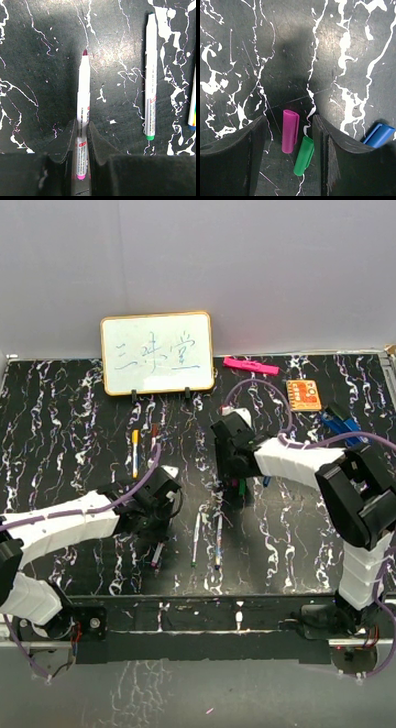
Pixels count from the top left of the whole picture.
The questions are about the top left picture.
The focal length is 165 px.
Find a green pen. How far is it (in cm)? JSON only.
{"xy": [150, 75], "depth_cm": 15.1}
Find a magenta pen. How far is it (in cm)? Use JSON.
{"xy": [83, 92], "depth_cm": 12.8}
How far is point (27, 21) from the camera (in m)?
0.12
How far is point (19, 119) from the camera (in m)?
0.16
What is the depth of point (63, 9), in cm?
12.4
